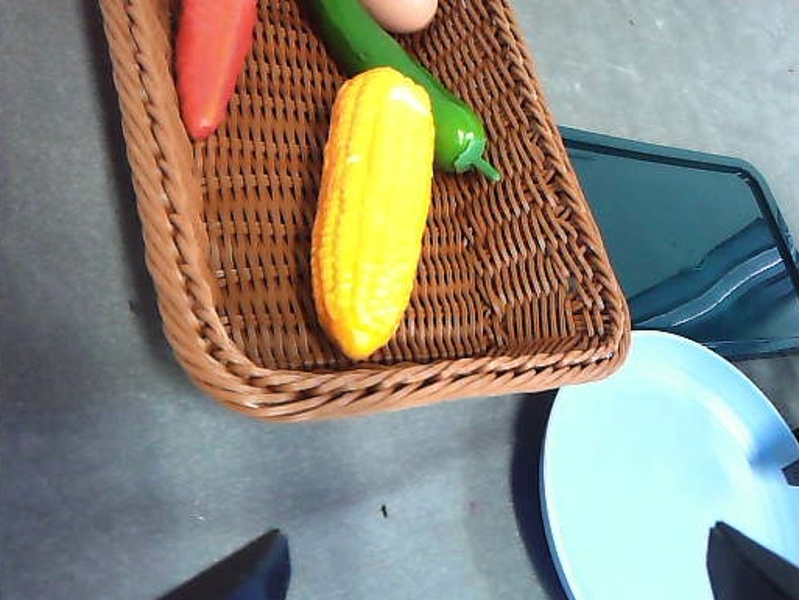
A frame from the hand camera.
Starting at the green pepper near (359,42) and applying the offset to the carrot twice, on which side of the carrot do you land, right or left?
Left
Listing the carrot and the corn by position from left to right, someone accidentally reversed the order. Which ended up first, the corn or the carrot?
The corn
